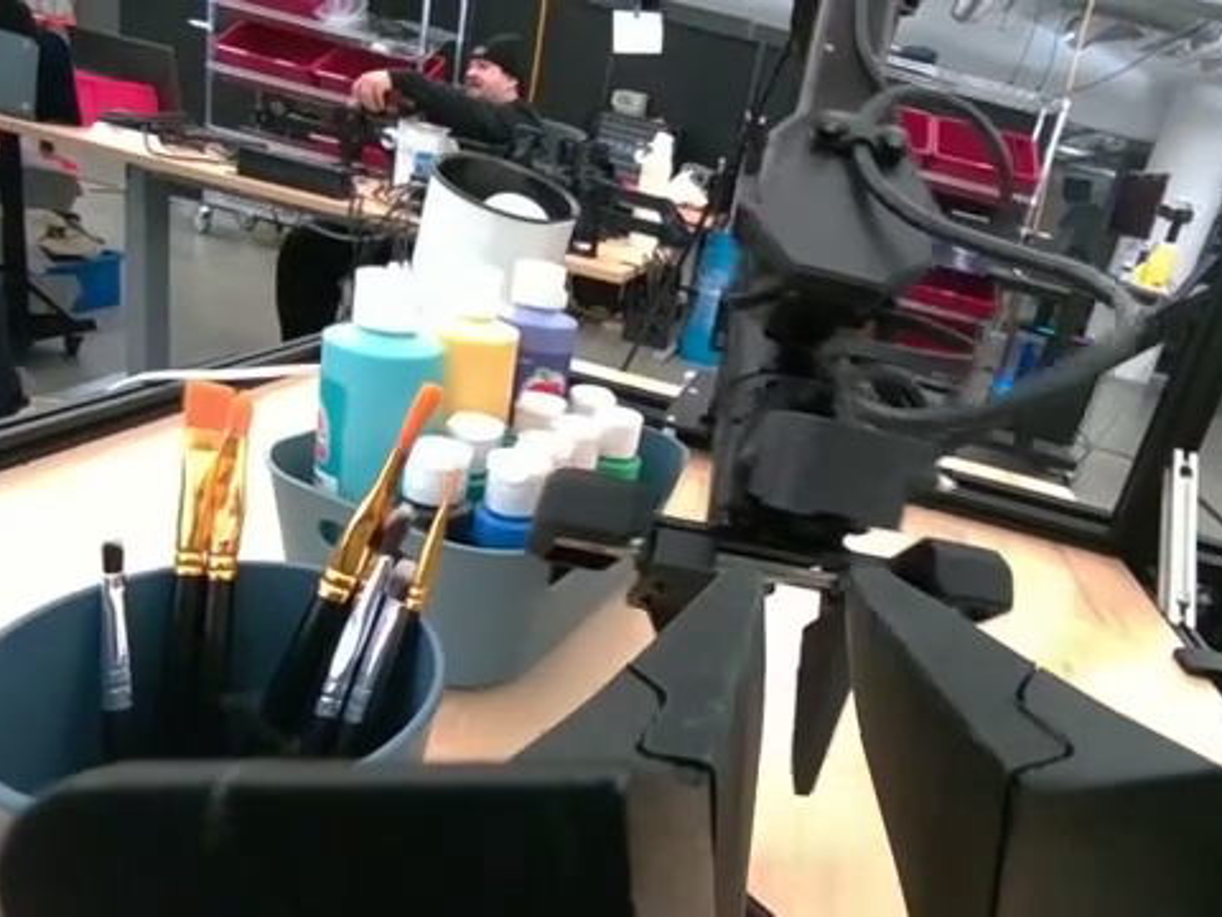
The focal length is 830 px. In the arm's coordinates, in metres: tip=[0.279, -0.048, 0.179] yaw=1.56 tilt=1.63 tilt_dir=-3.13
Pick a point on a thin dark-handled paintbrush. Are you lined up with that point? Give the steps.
Thin dark-handled paintbrush: pixel (301, 671)
Going straight down, the gripper lands: below the picture
Gap right in the picture ≈ -0.096 m
Gap up in the picture ≈ 0.075 m
Picture right, in the arm's axes = (cos(yaw), sin(yaw)) = (cos(1.56), sin(1.56)) = (0.011, 1.000)
Picture up, in the arm's axes = (-sin(yaw), cos(yaw)) = (-1.000, 0.011)
Move = gap right · picture right + gap up · picture up = -0.096 · (0.011, 1.000) + 0.075 · (-1.000, 0.011) = (-0.076, -0.095) m
Goal = tip + move = (0.279, -0.048) + (-0.076, -0.095) = (0.203, -0.143) m
Distance to move = √((-0.076)² + (-0.095)²) = 0.122 m
Lined up (within 0.02 m)? 0.122 ≥ 0.02, so no
